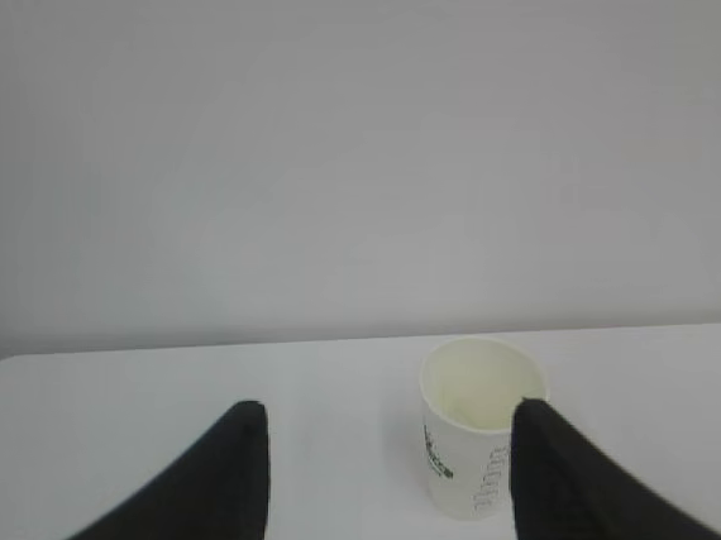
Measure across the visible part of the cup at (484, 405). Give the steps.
Physical size ≈ 12.6 cm
Edges: (479, 338), (493, 510)
Apparent size = √((493 − 479)² + (510 − 338)²) = 173 px
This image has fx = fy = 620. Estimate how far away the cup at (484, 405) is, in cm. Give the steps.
Distance = focal length × physical size ÷ apparent size = 620 × 12.6 ÷ 173 = 45.2 cm
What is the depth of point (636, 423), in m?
0.532
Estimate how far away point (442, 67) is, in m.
0.467
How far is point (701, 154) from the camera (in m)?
0.533
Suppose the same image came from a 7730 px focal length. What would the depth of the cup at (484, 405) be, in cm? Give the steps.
Distance = focal length × physical size ÷ apparent size = 7730 × 12.6 ÷ 173 = 563.0 cm
